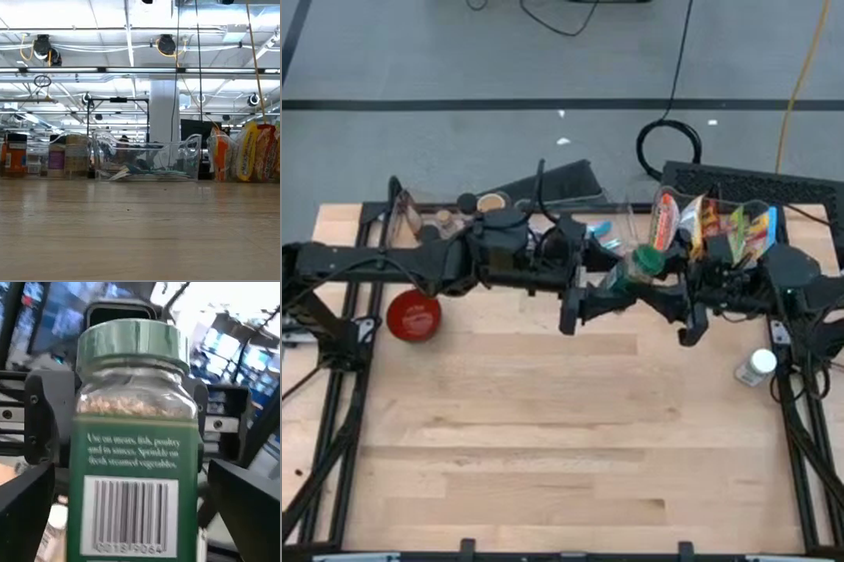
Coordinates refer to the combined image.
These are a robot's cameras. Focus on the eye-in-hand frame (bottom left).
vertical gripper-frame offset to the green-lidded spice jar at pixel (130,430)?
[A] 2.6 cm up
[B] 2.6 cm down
A
